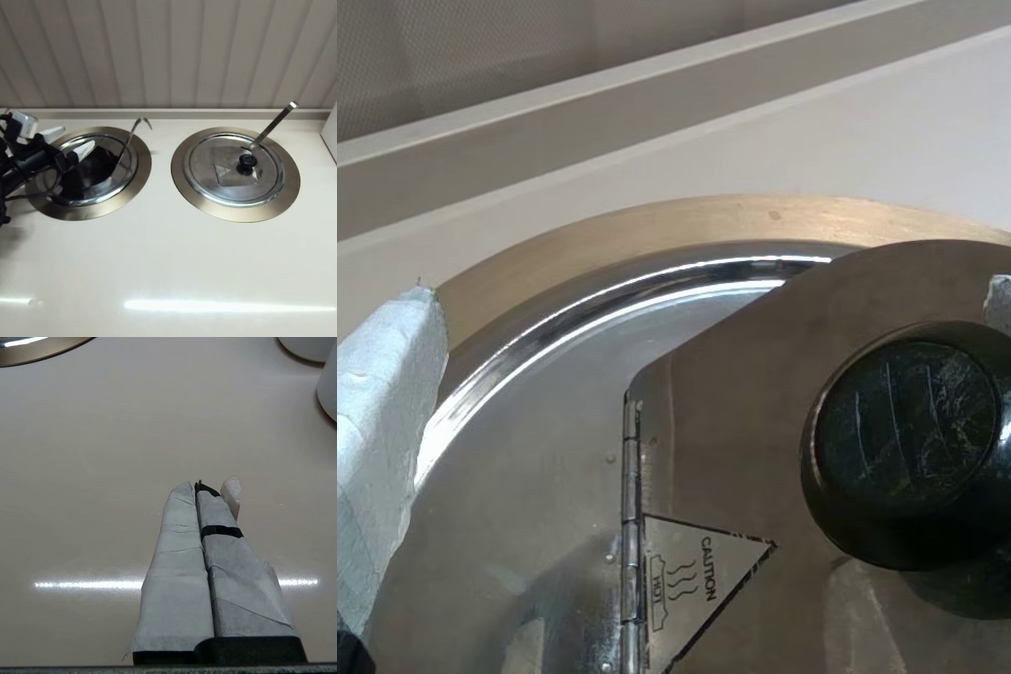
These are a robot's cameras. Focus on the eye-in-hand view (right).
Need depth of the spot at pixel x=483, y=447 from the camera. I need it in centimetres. 18.4
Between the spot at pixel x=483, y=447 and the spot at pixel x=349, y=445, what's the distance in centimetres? 8.7
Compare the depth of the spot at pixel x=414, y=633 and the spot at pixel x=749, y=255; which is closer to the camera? spot at pixel x=414, y=633
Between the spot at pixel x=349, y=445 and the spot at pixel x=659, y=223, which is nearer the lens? spot at pixel x=349, y=445
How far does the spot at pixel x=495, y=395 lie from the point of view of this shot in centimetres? 19.2
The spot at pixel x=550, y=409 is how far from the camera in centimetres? 19.1
